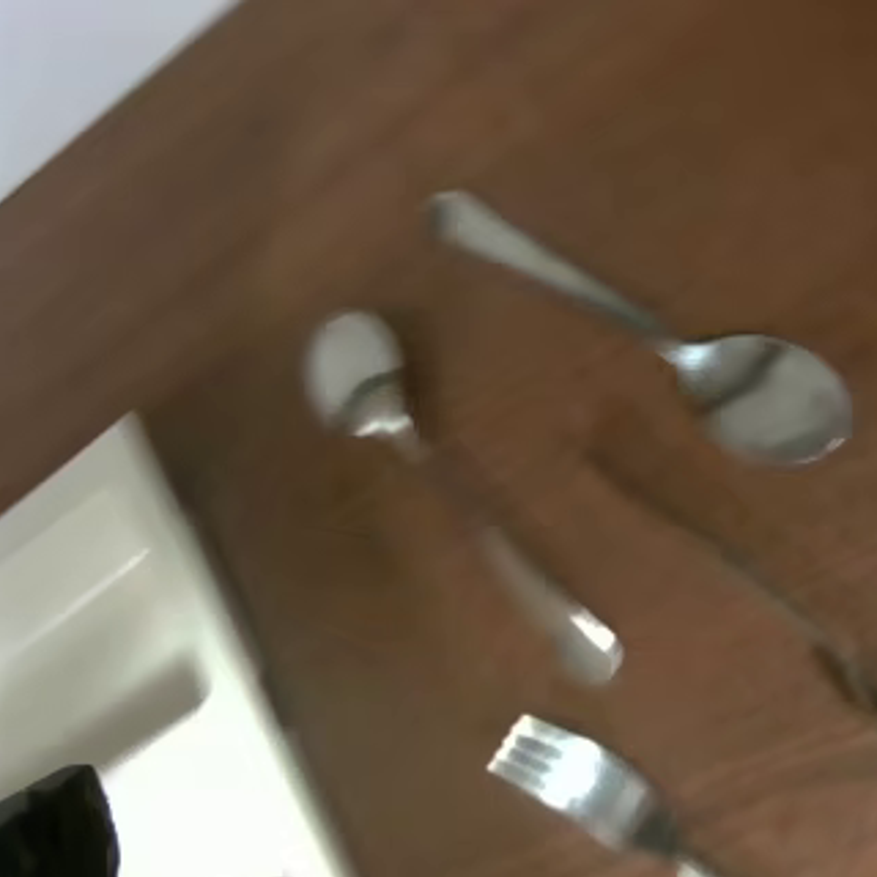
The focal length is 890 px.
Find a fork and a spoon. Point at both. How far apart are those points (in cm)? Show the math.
Fork: pixel (549, 763), depth ≈ 32.9 cm
Spoon: pixel (354, 382), depth ≈ 36.0 cm
Gap in the image plane ≈ 16.4 cm
Depth gap = 36.0 - 32.9 = 3.1 cm
Straight-line distance = √(gap in the image plane² + depth gap²) = √(16.4² + 3.1²) = 16.7 cm
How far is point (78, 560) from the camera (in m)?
0.385
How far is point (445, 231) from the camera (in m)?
0.362
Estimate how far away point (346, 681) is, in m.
0.360
